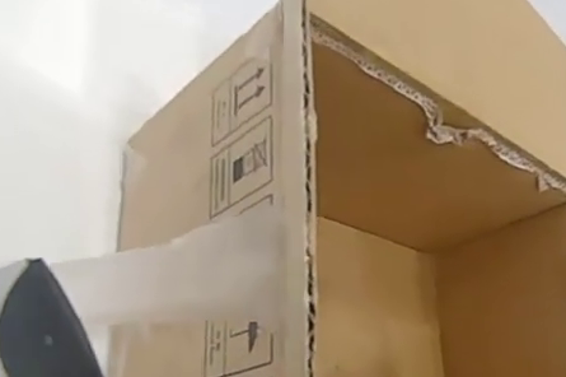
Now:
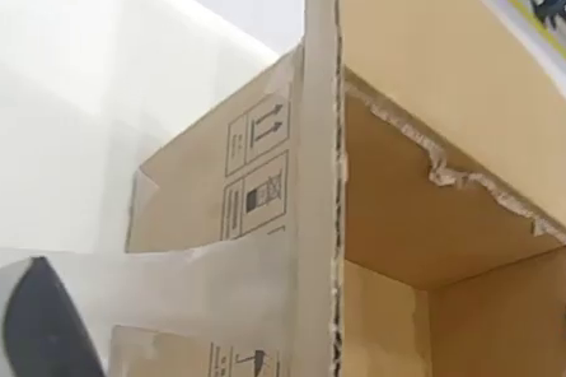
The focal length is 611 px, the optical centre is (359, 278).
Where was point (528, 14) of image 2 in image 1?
out of view
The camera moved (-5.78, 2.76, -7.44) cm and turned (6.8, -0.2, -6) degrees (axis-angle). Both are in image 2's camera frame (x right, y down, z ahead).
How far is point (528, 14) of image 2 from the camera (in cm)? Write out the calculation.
Match in image 1: out of view, so can't triangulate
Depth ≈ 298.0 cm
